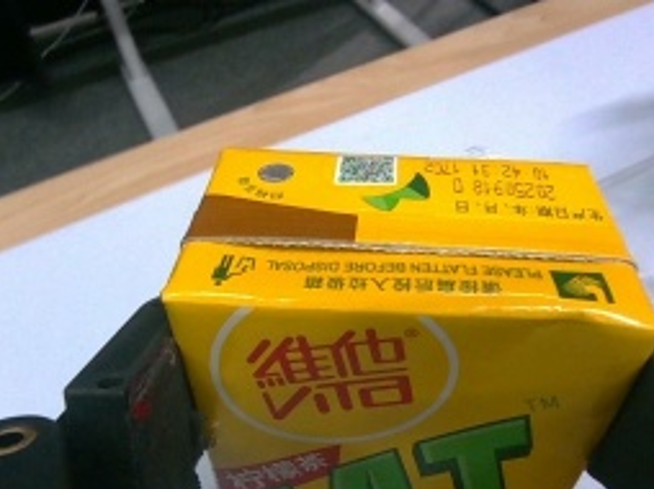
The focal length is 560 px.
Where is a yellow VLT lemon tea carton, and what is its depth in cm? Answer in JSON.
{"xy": [415, 325], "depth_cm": 7.7}
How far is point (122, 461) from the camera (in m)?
0.070
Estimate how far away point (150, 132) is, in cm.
140.3
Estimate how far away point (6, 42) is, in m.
1.347
